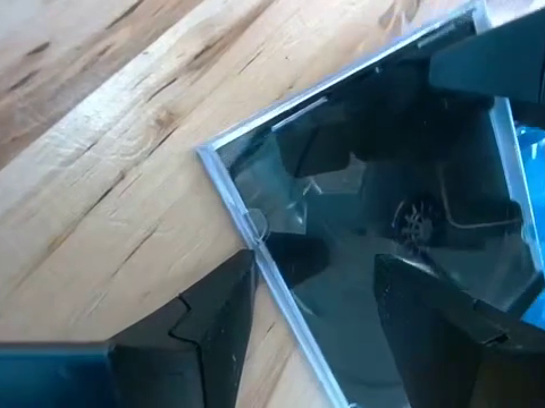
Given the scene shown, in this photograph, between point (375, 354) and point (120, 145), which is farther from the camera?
point (375, 354)

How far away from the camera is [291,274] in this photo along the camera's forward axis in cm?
12.6

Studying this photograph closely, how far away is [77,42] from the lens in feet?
0.269

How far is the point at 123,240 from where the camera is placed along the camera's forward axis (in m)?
0.091

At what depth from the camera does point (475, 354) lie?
0.059 m

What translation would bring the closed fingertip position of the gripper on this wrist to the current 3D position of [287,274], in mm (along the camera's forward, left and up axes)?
(17, 9, -4)

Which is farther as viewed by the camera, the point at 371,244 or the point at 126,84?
the point at 371,244

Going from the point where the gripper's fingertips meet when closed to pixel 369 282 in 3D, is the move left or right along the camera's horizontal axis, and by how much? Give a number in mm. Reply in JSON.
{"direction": "right", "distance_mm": 25}

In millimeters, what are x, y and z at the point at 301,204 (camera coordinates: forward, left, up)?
(127, -10, 0)

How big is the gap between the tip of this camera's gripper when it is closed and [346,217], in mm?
36

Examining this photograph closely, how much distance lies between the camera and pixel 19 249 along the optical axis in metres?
0.077

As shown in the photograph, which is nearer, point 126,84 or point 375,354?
point 126,84

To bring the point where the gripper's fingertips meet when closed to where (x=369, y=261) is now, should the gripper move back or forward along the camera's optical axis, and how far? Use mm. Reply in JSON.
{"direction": "forward", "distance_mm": 39}

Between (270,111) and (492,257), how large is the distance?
15.5 centimetres

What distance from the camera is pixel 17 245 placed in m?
0.077

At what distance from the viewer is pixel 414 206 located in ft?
0.528

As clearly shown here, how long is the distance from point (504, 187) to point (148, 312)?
188 mm

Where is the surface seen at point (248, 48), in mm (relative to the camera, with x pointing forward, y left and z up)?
(112, 7, 47)

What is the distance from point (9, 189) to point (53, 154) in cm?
1.1

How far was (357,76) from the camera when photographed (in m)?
0.138

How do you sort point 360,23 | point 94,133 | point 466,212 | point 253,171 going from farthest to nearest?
1. point 466,212
2. point 360,23
3. point 253,171
4. point 94,133

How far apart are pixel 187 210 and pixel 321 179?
0.170 feet

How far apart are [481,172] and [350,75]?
0.309 feet

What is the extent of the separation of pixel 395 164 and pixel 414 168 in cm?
1.3

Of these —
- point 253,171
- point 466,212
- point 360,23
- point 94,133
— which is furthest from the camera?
point 466,212

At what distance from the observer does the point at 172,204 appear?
0.099 m

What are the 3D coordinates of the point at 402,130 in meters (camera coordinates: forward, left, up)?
(0.153, -0.055, 0.031)
